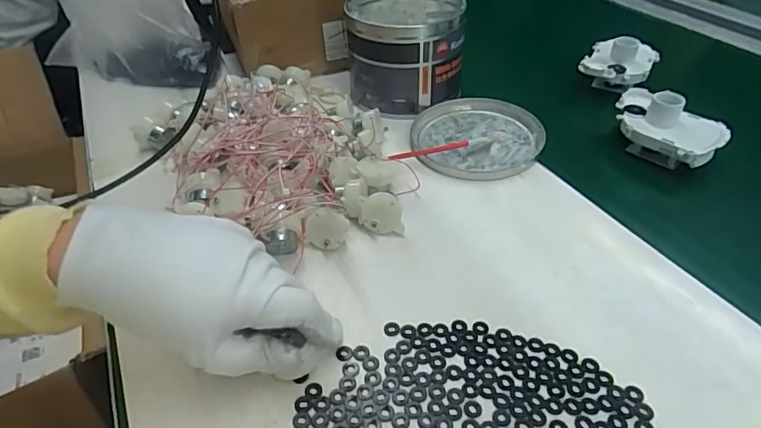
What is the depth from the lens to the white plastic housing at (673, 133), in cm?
46.7
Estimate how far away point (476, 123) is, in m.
0.49
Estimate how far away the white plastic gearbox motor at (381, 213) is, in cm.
40.4
